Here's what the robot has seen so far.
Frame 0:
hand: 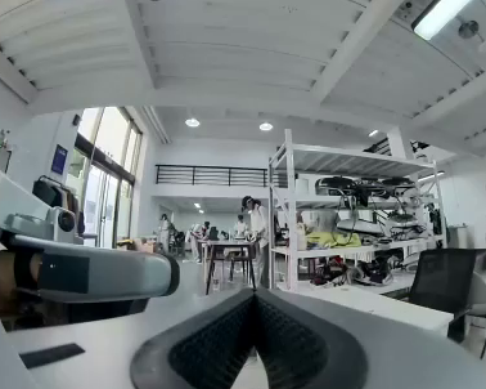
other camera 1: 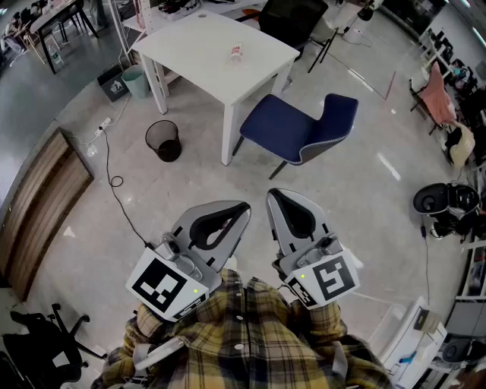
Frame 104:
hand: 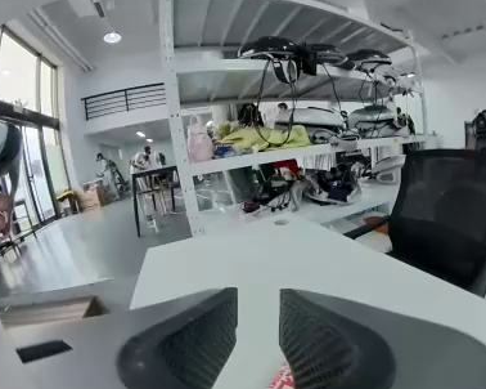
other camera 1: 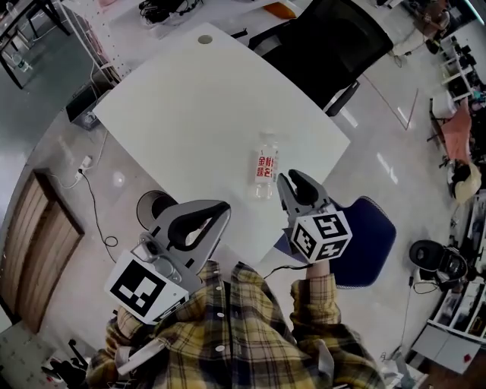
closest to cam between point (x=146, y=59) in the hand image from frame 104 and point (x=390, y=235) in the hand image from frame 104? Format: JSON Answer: {"estimate": "point (x=390, y=235) in the hand image from frame 104"}
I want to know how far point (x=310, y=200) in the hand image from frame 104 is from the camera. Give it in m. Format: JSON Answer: {"estimate_m": 1.30}
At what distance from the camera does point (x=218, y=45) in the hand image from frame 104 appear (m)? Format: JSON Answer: {"estimate_m": 1.24}
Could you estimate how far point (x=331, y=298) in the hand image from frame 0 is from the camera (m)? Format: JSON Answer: {"estimate_m": 1.04}
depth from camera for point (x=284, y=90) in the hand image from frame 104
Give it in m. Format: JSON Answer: {"estimate_m": 1.28}
